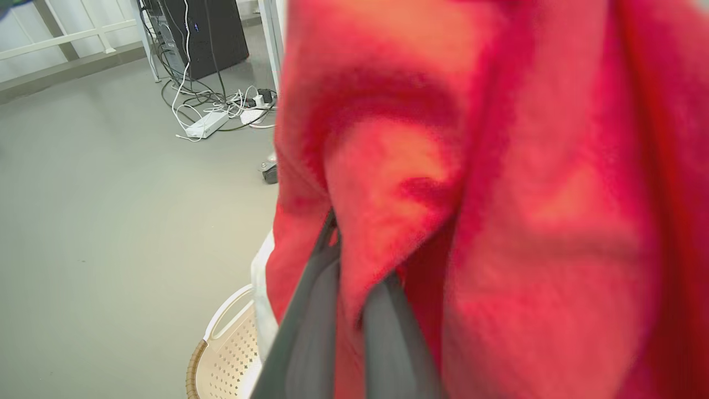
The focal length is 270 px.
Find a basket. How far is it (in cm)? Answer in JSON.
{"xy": [225, 362], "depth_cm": 41.7}
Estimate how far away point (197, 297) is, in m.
0.60
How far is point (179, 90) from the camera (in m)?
1.45
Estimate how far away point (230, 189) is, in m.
0.87
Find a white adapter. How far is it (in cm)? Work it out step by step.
Pixel: (205, 126)
Edge pixels: (190, 137), (226, 112)
Span in the image = √((226 - 190)² + (137 - 112)²) = 44 px
Actual span ≈ 20.1 cm
Depth = focal length × actual span / span in the image = 270 × 20.1 / 44 = 123.3 cm
